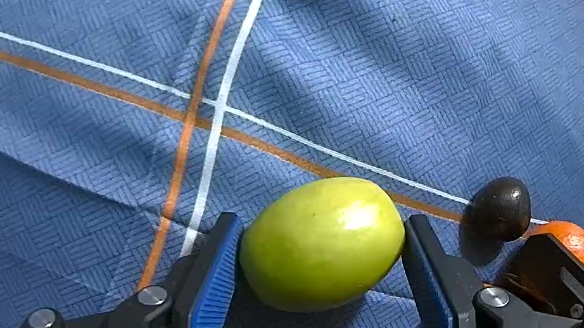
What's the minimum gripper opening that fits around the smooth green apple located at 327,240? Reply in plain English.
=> roughly 4.9 centimeters
